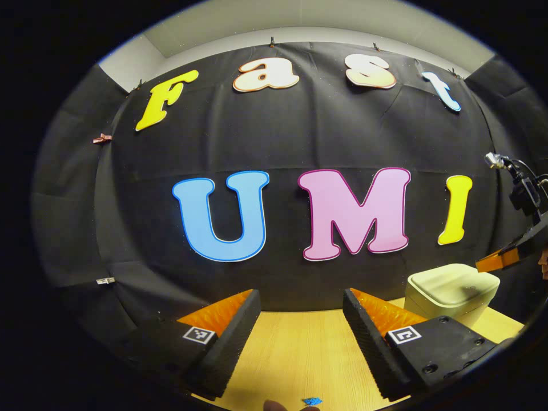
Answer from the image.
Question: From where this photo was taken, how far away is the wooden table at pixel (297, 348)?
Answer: It's 41 centimetres away.

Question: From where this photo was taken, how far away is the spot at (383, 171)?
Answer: It's 48 centimetres away.

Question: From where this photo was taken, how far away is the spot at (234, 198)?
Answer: It's 54 centimetres away.

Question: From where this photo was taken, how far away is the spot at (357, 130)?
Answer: It's 50 centimetres away.

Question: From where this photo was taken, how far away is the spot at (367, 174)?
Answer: It's 50 centimetres away.

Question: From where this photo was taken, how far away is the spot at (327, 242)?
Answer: It's 53 centimetres away.

